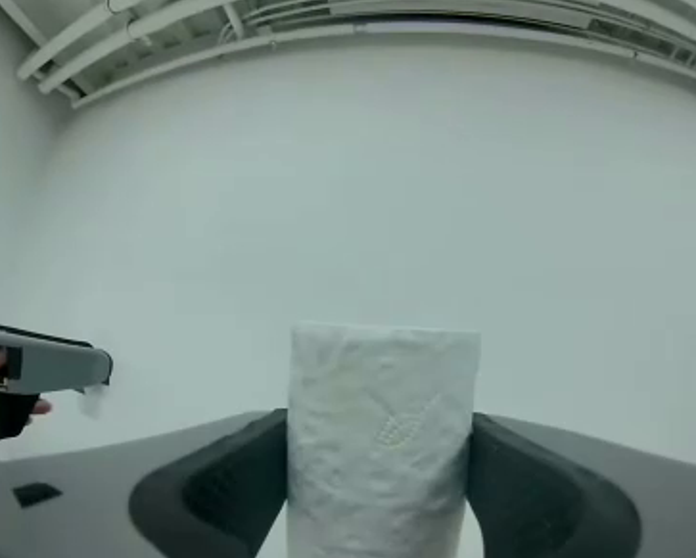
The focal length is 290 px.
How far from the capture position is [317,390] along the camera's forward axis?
0.323 feet

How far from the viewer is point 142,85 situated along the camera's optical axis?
126.5 centimetres

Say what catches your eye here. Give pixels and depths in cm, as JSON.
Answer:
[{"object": "full white new roll", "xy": [382, 478], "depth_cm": 9.1}]

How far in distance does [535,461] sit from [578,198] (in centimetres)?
98.3

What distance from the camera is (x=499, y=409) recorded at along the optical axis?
0.637m

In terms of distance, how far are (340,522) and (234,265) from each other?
2.830 feet

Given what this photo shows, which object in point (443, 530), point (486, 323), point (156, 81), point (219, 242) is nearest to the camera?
point (443, 530)

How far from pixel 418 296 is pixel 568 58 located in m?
1.273

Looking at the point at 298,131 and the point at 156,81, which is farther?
the point at 156,81

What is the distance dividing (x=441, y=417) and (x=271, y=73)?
139.1cm

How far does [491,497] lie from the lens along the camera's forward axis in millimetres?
79

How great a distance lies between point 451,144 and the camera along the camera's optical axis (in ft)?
2.753

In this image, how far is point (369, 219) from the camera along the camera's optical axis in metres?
0.826

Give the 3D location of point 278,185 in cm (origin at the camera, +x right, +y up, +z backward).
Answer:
(-22.8, 30.2, -91.4)

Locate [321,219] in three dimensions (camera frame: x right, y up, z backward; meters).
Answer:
(-0.081, 0.176, -0.854)

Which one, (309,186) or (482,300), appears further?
(309,186)

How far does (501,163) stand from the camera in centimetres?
79.2

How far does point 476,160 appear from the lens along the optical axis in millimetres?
811
